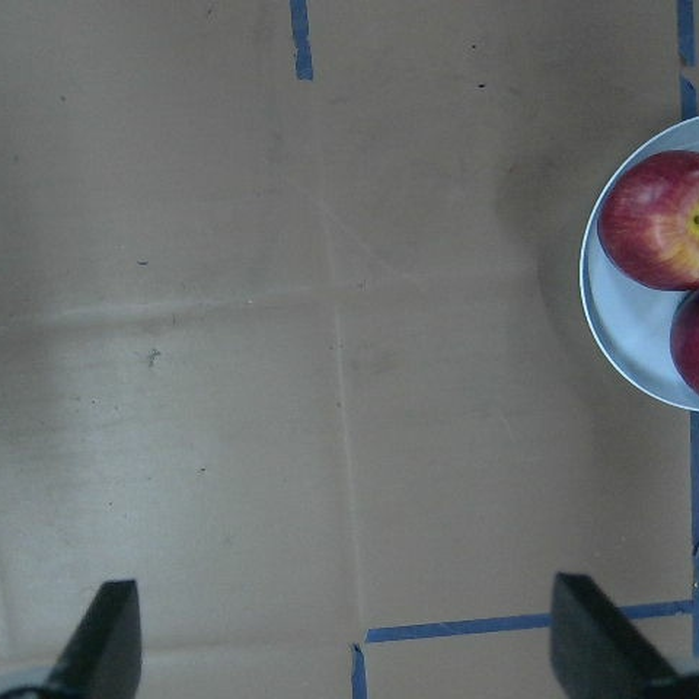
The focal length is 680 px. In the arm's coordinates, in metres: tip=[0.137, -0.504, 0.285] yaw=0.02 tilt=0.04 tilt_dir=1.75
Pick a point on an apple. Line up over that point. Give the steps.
Apple: at (674, 226)
Spot straight below the gripper: (316, 411)
Gap right in the image ≈ 0.191 m
Gap up in the image ≈ 0.107 m
Image right, in the arm's axes = (cos(yaw), sin(yaw)) = (cos(0.02), sin(0.02)) = (1.000, 0.020)
Image up, in the arm's axes = (-sin(yaw), cos(yaw)) = (-0.020, 1.000)
Move = gap right · image right + gap up · image up = 0.191 · (1.000, 0.020) + 0.107 · (-0.020, 1.000) = (0.189, 0.111) m
Target = tip + move = (0.137, -0.504) + (0.189, 0.111) = (0.326, -0.393) m
Distance to move = √(0.189² + 0.111²) = 0.219 m
Lined up before moving (within 0.02 m)? 0.219 ≥ 0.02, so no
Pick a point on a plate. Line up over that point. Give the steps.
Plate: at (629, 316)
Spot straight below the gripper: (316, 411)
Gap right in the image ≈ 0.200 m
Gap up in the image ≈ 0.058 m
Image right, in the arm's axes = (cos(yaw), sin(yaw)) = (cos(0.02), sin(0.02)) = (1.000, 0.020)
Image up, in the arm's axes = (-sin(yaw), cos(yaw)) = (-0.020, 1.000)
Move = gap right · image right + gap up · image up = 0.200 · (1.000, 0.020) + 0.058 · (-0.020, 1.000) = (0.199, 0.062) m
Target = tip + move = (0.137, -0.504) + (0.199, 0.062) = (0.336, -0.442) m
Distance to move = √(0.199² + 0.062²) = 0.208 m
Lined up before moving (within 0.02 m)? 0.208 ≥ 0.02, so no
